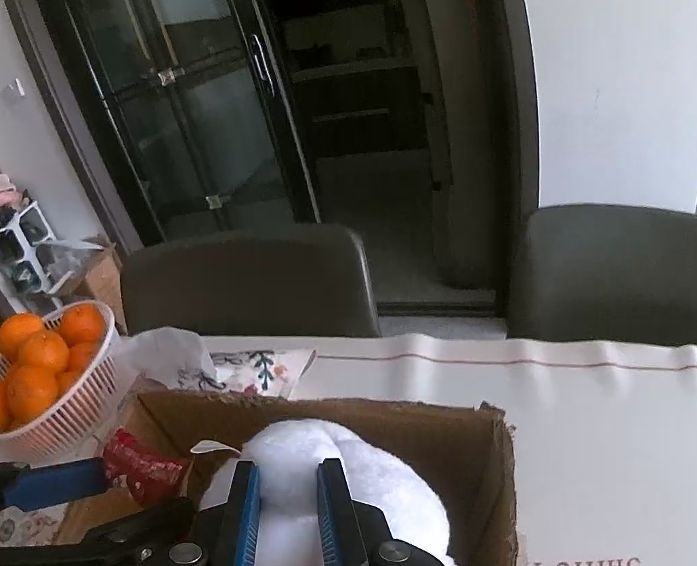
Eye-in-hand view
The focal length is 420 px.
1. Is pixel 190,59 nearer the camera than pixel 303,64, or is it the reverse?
pixel 190,59
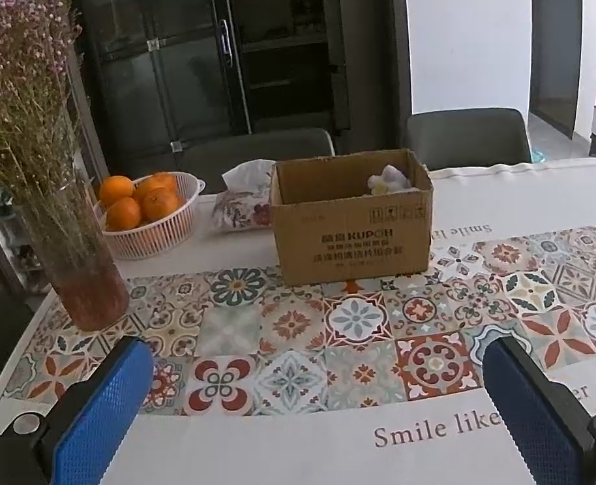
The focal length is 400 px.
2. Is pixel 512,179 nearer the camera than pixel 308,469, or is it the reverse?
pixel 308,469
